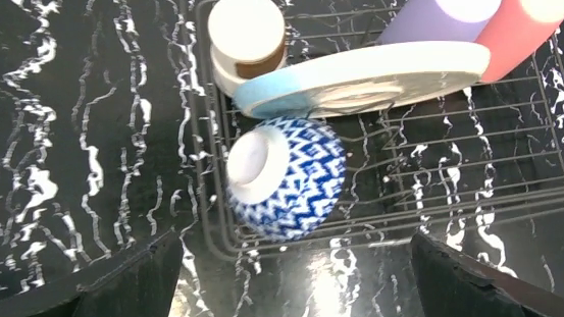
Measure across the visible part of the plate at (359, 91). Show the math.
Real size ≈ 18.8 cm
Edges: (233, 101), (489, 59)
Size in the image = sqrt((489 - 233)^2 + (101 - 59)^2) = 259 px
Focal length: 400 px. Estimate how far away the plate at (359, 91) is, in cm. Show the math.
Distance from the camera = focal length * real size / size in the image = 400 * 18.8 / 259 = 29.0 cm
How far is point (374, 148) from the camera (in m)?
0.446
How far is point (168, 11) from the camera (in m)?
0.448
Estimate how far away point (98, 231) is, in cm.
40.0
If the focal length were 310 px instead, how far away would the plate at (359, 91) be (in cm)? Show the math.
Distance from the camera = focal length * real size / size in the image = 310 * 18.8 / 259 = 22.5 cm
